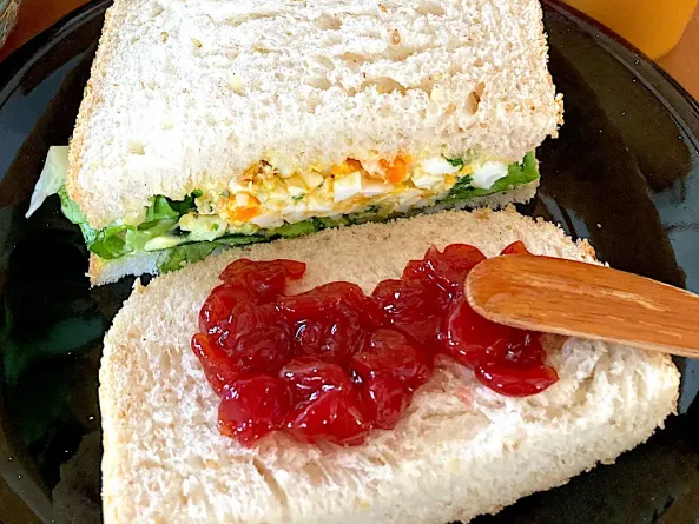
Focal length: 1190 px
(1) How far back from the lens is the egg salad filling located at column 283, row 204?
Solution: Around 28.1 cm
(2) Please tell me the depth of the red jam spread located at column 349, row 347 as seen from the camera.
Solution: Around 24.6 cm
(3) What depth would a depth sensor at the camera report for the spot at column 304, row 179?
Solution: Around 28.1 cm
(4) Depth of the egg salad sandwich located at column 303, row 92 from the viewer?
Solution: Around 27.4 cm
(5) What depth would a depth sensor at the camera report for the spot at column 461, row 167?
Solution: Around 28.5 cm
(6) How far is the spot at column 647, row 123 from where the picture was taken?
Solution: Around 28.4 cm
